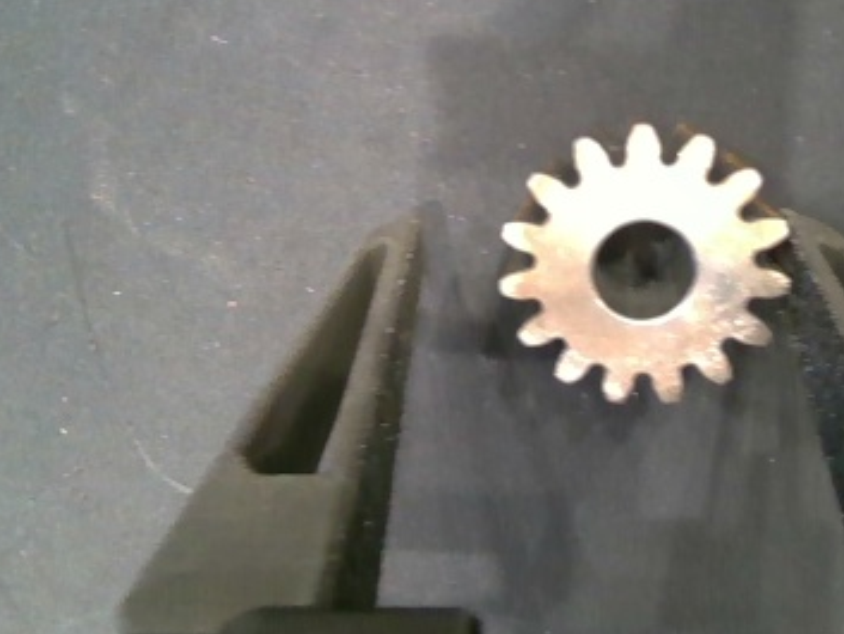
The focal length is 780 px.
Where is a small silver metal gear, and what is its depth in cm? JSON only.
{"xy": [644, 194], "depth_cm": 11.2}
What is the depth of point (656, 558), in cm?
15.2
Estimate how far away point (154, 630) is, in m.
0.063
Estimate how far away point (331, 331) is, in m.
0.097
